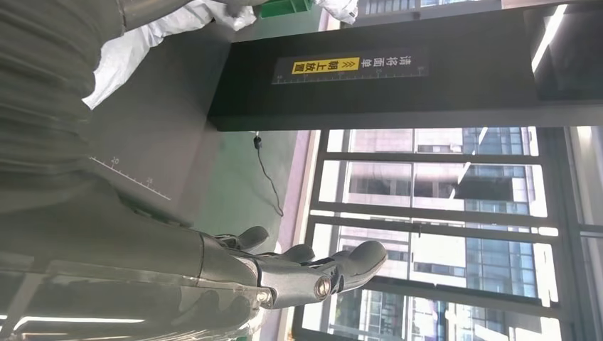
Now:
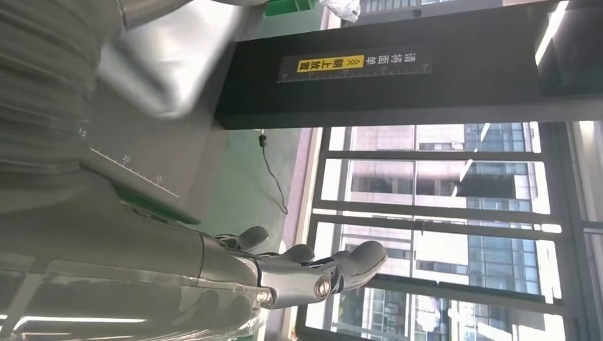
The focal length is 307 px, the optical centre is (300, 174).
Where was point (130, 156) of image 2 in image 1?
[119, 158]
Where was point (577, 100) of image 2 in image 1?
[573, 105]
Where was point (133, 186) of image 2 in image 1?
[123, 188]
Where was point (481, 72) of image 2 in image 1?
[477, 75]
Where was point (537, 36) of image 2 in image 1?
[534, 41]
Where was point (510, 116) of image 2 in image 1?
[508, 121]
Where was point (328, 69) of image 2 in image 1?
[323, 72]
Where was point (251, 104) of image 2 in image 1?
[245, 105]
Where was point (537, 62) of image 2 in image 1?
[534, 67]
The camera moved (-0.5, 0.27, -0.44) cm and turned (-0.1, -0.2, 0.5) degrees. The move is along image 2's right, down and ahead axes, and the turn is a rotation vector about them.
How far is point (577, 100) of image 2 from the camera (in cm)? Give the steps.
Match in image 1: (573, 105)
Lens distortion: small
Corrected for the turn = (573, 105) rotated by (0.1, 0.2, -0.5) degrees = (574, 102)
Shift in x = 574 − 577 = -3 px, too small to triangulate
Depth ≈ 24.7 cm
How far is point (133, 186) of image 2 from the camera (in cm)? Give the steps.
Match in image 1: (123, 188)
Lens distortion: small
Corrected for the turn = (123, 188) rotated by (0.1, 0.2, -0.5) degrees = (125, 189)
Shift in x = 125 − 133 = -8 px, too small to triangulate
Depth ≈ 28.4 cm
